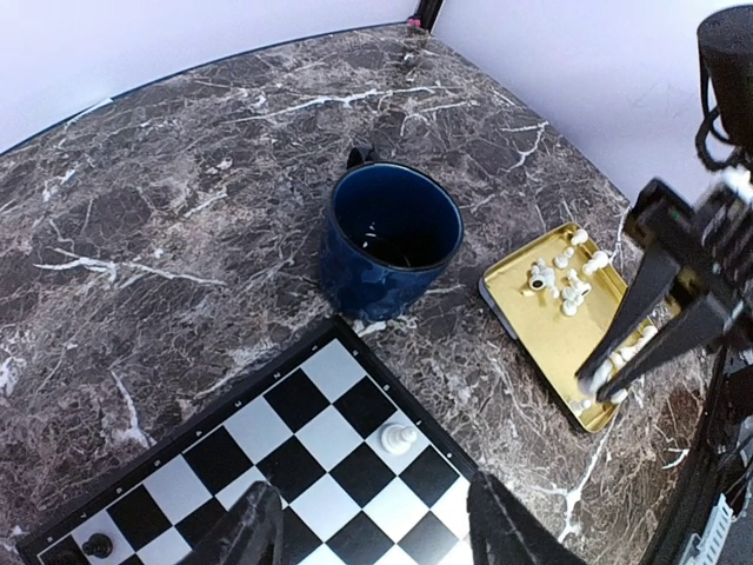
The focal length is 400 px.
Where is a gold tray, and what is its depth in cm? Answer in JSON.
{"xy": [558, 340], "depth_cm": 33.7}
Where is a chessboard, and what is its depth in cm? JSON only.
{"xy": [299, 426], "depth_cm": 23.9}
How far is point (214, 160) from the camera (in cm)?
34.7
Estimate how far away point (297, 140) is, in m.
0.383
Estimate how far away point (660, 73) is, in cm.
41.4
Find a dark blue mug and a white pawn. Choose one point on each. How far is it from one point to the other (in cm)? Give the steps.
Dark blue mug: pixel (393, 224), depth ≈ 31.7 cm
White pawn: pixel (398, 438), depth ≈ 24.0 cm
Offset across the image ≈ 14.4 cm
Depth offset = 31.7 - 24.0 = 7.7 cm
Straight-line distance = √(offset across the image² + depth offset²) = √(14.4² + 7.7²) = 16.3 cm
